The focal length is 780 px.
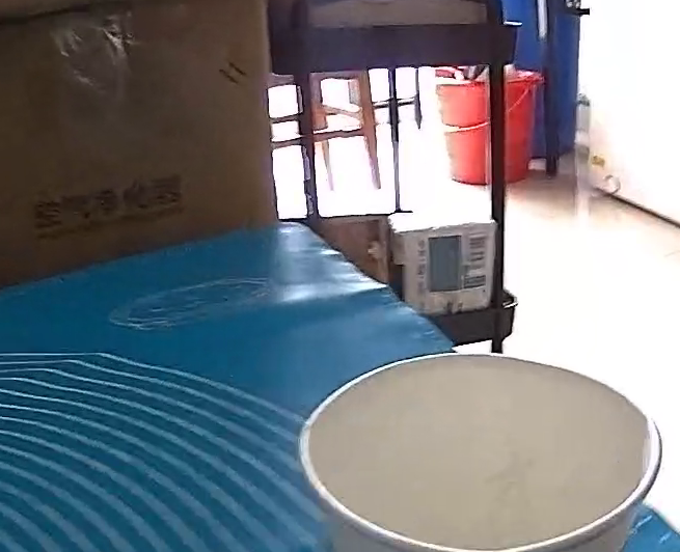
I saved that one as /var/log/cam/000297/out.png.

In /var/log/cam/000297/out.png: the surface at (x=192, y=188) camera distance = 0.54 metres
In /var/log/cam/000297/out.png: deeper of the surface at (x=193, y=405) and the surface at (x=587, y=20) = the surface at (x=587, y=20)
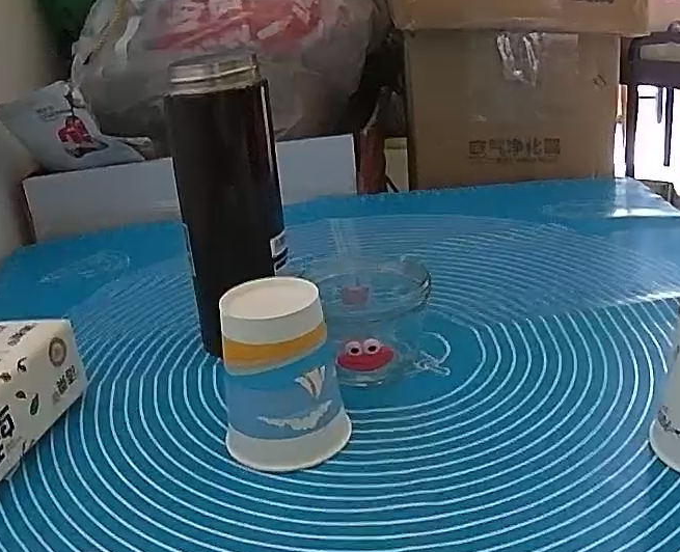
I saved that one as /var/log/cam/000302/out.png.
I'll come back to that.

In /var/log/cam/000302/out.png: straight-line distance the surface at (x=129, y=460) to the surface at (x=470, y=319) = 0.25 metres
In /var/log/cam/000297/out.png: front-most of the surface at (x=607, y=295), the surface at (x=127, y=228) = the surface at (x=127, y=228)
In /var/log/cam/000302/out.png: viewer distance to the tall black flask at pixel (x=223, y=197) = 0.47 metres
